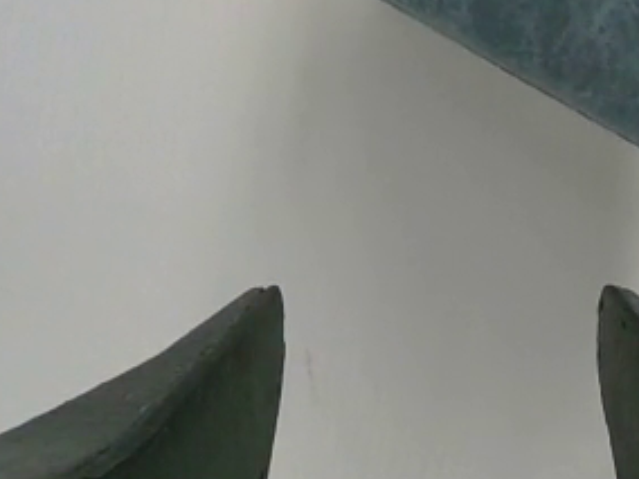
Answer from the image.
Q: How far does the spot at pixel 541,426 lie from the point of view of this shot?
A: 10.4 inches
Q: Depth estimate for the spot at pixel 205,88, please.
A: 12.0 inches
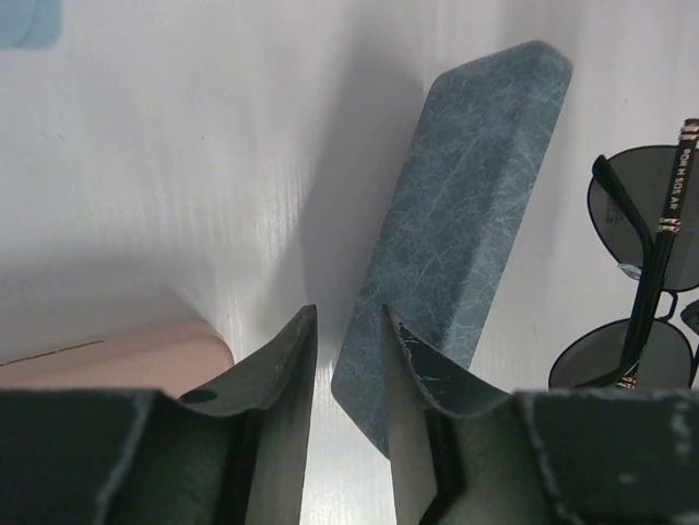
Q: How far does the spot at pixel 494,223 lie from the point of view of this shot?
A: 5.8 inches
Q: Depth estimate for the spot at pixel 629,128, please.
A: 11.9 inches
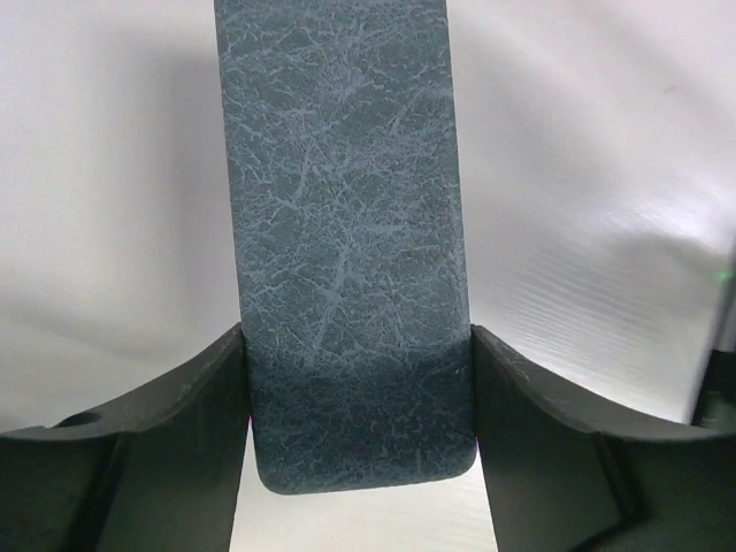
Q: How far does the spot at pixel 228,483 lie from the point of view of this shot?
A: 4.0 inches
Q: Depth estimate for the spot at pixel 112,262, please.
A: 6.7 inches
